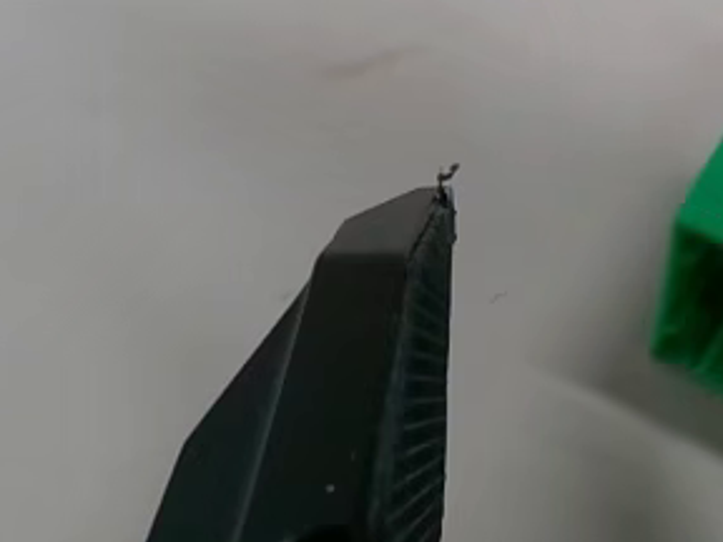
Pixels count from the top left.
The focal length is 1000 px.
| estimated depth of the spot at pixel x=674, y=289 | 0.117 m |
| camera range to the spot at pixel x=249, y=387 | 0.073 m |
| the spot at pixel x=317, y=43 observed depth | 0.171 m |
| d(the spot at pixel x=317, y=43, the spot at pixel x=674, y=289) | 0.082 m |
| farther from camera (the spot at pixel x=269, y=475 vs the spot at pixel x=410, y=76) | the spot at pixel x=410, y=76 |
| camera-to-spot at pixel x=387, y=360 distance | 0.069 m |
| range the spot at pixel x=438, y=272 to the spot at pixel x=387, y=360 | 0.026 m |
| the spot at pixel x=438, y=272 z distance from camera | 0.094 m |
